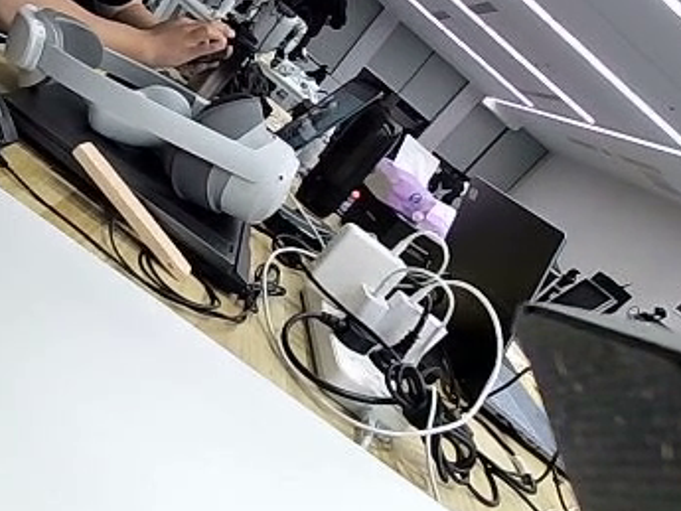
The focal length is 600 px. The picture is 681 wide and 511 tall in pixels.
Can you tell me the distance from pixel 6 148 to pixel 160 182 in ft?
0.47

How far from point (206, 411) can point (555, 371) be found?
309 millimetres

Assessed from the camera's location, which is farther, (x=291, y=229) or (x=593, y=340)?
(x=291, y=229)

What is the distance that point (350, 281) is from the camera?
58.9cm

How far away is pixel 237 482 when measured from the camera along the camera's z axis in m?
0.33

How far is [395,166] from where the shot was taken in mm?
1203

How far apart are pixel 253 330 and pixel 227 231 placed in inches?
4.35

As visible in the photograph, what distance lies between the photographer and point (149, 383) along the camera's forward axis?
343mm

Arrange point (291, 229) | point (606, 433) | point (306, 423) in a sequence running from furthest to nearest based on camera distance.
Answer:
point (291, 229), point (306, 423), point (606, 433)

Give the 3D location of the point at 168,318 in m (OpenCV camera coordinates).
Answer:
(-0.126, 0.046, 0.423)

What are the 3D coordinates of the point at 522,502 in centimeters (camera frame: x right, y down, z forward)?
(19.1, 26.6, 66.6)

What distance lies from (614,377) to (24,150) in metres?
0.51

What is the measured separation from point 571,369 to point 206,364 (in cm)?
35.7

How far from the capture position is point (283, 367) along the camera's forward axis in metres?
0.51

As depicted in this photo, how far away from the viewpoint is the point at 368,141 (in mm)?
1123

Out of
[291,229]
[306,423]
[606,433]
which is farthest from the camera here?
[291,229]

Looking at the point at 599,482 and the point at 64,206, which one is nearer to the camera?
the point at 599,482

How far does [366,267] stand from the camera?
0.59 metres

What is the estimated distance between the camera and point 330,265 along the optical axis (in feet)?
1.97

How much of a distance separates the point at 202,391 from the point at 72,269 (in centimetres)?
12.3

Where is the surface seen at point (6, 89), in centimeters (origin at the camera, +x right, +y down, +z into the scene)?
(-30.7, -15.5, 52.1)

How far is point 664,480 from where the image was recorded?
67 millimetres
